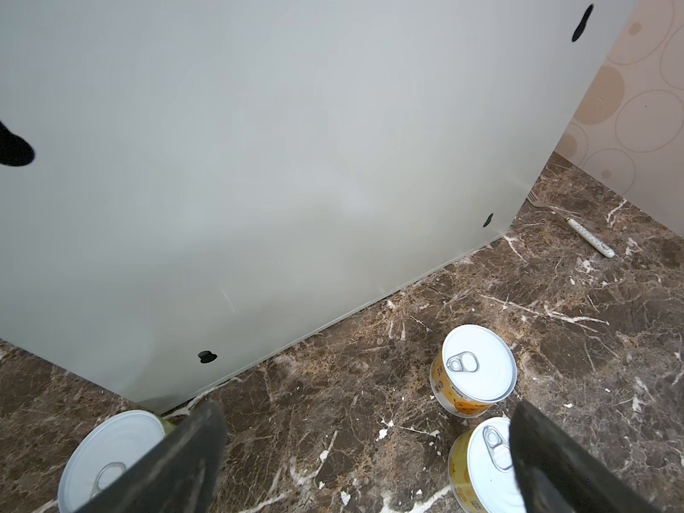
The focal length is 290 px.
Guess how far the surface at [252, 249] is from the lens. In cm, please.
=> 23
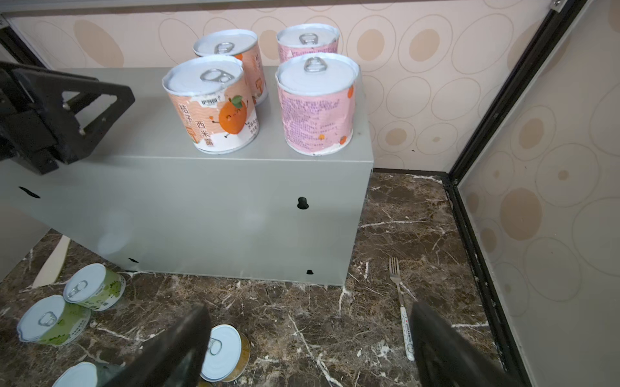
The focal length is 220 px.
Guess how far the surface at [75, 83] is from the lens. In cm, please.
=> 18
